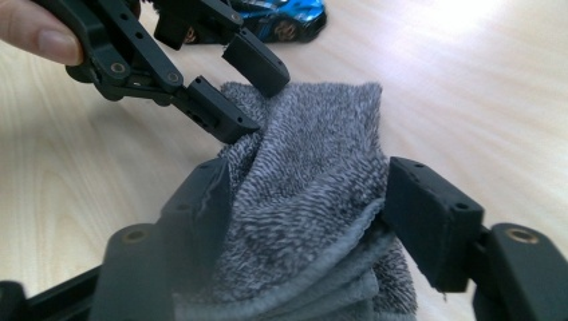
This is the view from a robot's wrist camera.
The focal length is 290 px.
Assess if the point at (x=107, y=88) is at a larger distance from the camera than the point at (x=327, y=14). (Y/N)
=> N.
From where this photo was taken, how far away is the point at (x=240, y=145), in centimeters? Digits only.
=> 15.0
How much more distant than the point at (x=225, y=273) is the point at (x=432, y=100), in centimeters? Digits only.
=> 10.7
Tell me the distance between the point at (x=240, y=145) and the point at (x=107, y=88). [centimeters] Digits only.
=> 6.4
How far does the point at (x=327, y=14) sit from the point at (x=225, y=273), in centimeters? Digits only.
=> 25.7
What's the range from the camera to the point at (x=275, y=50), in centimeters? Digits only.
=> 24.5
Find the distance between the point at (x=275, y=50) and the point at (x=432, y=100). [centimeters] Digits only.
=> 13.0
